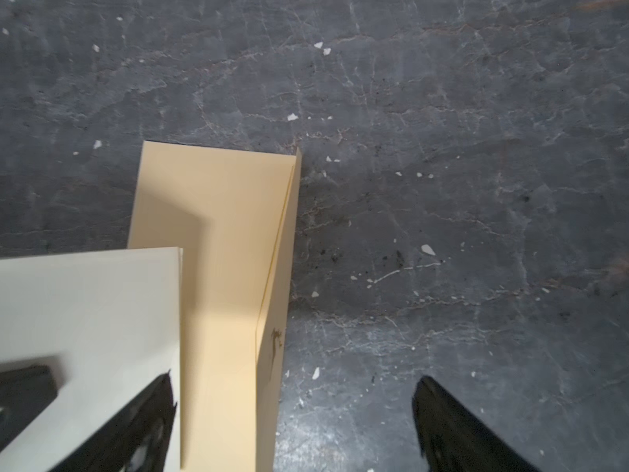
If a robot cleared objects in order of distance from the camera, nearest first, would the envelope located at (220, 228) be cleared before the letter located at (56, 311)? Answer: No.
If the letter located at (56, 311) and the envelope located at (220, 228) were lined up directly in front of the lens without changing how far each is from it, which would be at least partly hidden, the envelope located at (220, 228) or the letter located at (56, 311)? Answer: The envelope.
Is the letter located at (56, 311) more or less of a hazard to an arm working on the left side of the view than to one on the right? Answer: More.
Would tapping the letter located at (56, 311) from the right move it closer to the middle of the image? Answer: No.
